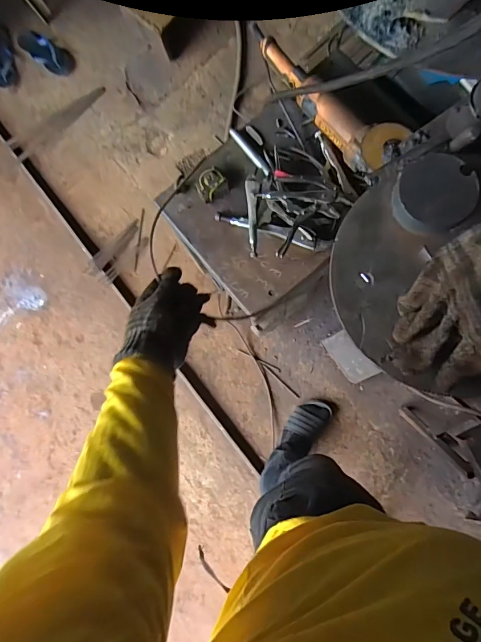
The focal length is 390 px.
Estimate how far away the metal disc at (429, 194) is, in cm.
38.0
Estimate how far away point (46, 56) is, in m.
1.396
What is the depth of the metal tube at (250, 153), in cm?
77.0
